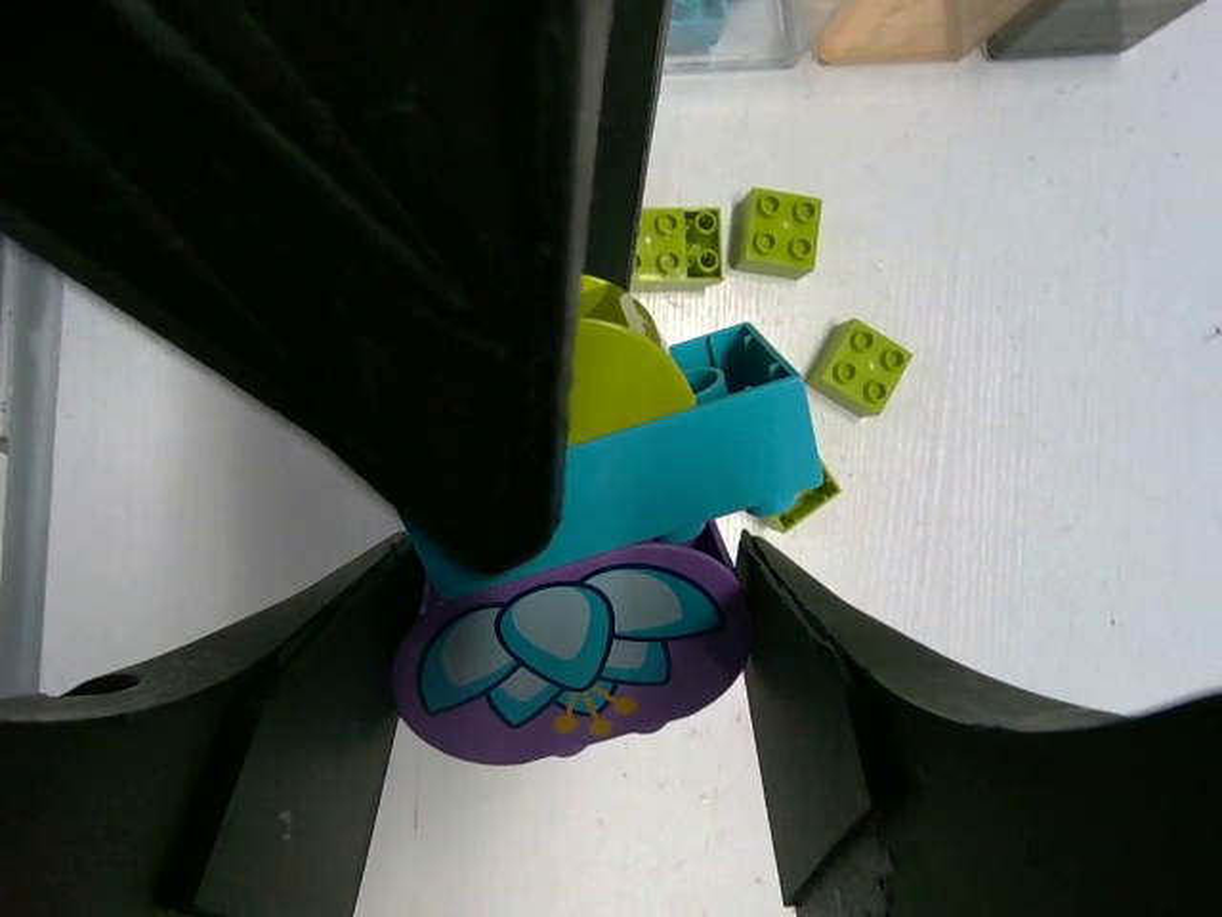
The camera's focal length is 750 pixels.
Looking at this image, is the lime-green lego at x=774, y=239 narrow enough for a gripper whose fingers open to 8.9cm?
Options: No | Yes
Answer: Yes
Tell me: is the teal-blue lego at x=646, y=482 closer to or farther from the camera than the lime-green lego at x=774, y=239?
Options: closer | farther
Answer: closer
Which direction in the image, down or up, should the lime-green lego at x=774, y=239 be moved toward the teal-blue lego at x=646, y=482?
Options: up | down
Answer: down
